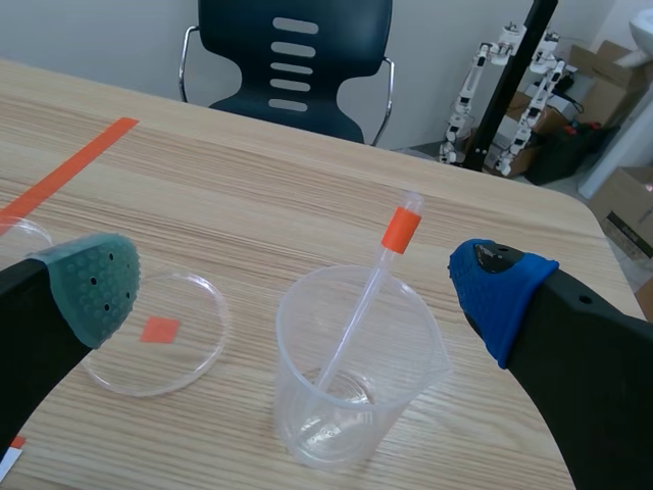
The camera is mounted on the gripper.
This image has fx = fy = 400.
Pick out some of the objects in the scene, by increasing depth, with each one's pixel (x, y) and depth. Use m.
- clear plastic beaker: [396, 351]; 0.204 m
- orange tape strip: [156, 330]; 0.265 m
- clear petri dish: [177, 328]; 0.268 m
- clear petri dish: [19, 238]; 0.300 m
- orange tape strip: [21, 206]; 0.323 m
- dark blue chair: [294, 57]; 1.017 m
- cardboard box: [622, 207]; 1.658 m
- cardboard box: [616, 90]; 1.742 m
- cardboard box: [551, 119]; 1.786 m

